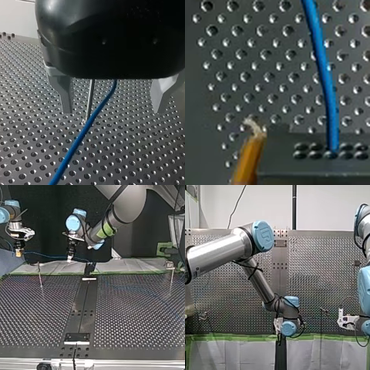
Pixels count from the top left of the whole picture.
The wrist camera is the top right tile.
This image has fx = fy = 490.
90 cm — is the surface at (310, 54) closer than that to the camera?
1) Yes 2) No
1) Yes

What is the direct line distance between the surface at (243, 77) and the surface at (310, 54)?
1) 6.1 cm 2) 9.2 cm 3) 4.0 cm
1) 6.1 cm

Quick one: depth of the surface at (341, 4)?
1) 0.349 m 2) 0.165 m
1) 0.349 m

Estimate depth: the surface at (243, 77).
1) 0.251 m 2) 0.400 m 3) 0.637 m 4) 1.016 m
2) 0.400 m

